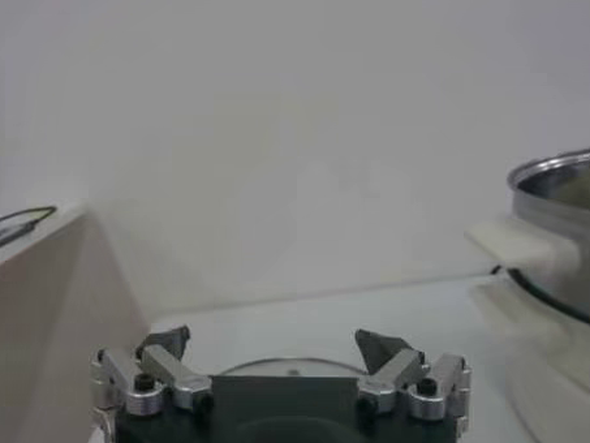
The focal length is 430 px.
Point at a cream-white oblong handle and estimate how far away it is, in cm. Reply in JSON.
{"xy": [532, 249], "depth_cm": 28.6}
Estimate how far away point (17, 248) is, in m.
0.50
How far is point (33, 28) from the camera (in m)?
0.61
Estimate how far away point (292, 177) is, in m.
0.64
